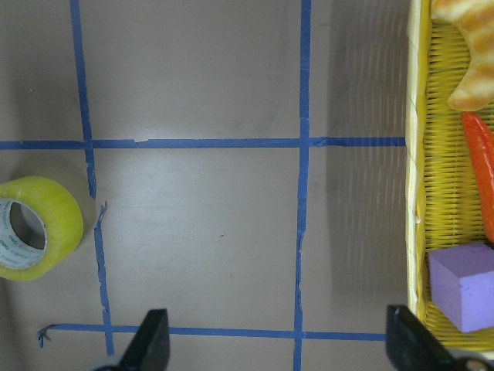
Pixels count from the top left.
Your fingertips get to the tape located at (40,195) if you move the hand 239 millimetres to the left, 25 millimetres up and 228 millimetres forward.
